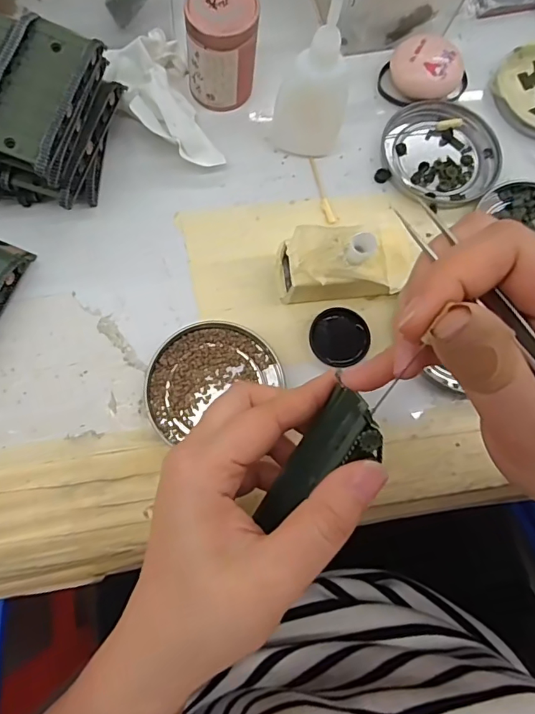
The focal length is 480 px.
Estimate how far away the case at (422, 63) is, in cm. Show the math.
Opposite edges: (389, 68), (464, 68)
True size ≈ 5.3 cm
Size in pixels = 464 − 389 = 75 px
Depth = focal length × true size / size in pixels = 480 × 5.3 / 75 = 33.9 cm
